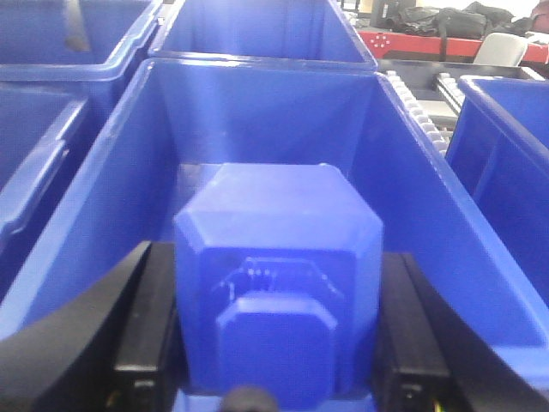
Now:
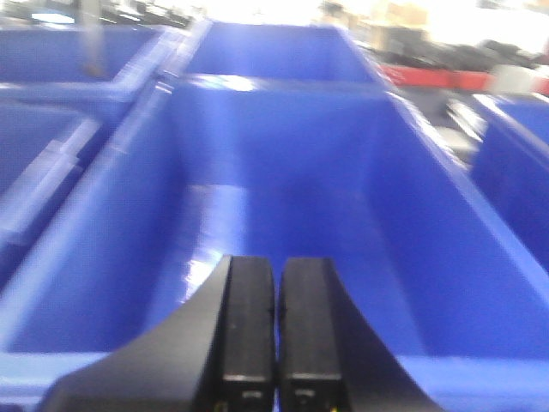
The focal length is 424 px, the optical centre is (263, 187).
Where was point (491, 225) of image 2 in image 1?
[464, 208]
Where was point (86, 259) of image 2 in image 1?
[84, 245]
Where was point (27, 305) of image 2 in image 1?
[33, 293]
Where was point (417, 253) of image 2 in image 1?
[397, 231]
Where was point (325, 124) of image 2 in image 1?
[312, 102]
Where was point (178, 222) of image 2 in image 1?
[170, 201]
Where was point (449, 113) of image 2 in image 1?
[436, 86]
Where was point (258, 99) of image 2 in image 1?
[246, 79]
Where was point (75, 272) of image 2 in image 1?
[75, 258]
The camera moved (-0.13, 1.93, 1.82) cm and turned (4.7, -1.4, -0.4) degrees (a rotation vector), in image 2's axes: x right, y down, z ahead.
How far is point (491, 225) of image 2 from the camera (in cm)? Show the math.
Match in image 1: (464, 208)
Lens distortion: small
With the camera's turn undone = (464, 208) rotated by (-4.7, 1.4, 0.4) degrees = (478, 245)
Shift in y = 245 − 225 = 20 px
Pixels from centre = 245 − 187 = 58 px
Depth = (focal length × move down − pixels from centre × move ahead) ÷ shift = (424 × 1.93 − 58 × 1.82) ÷ 20 = (818.32 − 105.56) ÷ 20 = 712.76 ÷ 20 = 35.6 cm
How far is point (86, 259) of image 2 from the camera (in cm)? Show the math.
Match in image 1: (84, 245)
Lens distortion: small
With the camera's turn undone = (84, 245) rotated by (-4.7, 1.4, 0.4) degrees = (93, 279)
Shift in y = 279 − 259 = 20 px
Pixels from centre = 279 − 187 = 92 px
Depth = (focal length × move down − pixels from centre × move ahead) ÷ shift = (424 × 1.93 − 92 × 1.82) ÷ 20 = (818.32 − 167.44) ÷ 20 = 650.88 ÷ 20 = 32.5 cm
